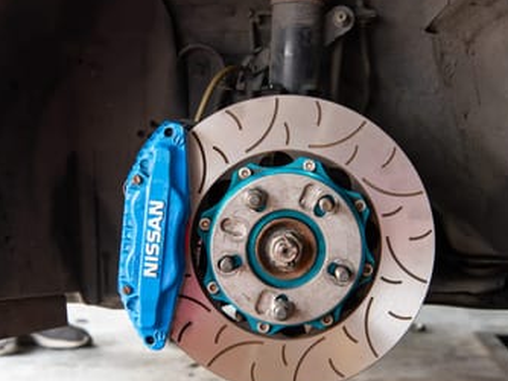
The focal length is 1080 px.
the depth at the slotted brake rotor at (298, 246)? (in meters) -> That's 1.15 metres.
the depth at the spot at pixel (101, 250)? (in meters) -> That's 1.49 metres.
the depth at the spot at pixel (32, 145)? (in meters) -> That's 1.36 metres.
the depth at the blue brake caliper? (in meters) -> That's 1.15 metres.
